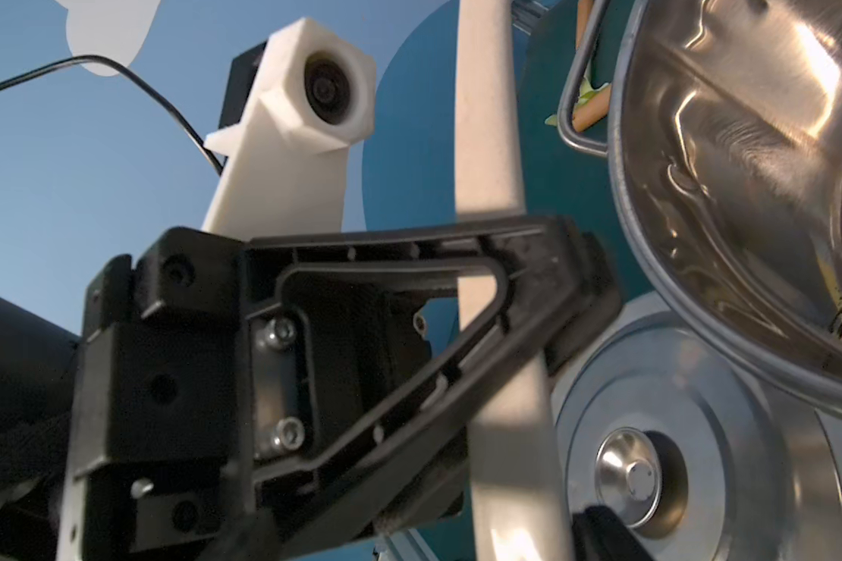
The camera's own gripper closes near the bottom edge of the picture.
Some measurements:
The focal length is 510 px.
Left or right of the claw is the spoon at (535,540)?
Right

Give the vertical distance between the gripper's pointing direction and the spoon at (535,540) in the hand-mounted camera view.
2 cm up

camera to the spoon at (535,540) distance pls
8 cm

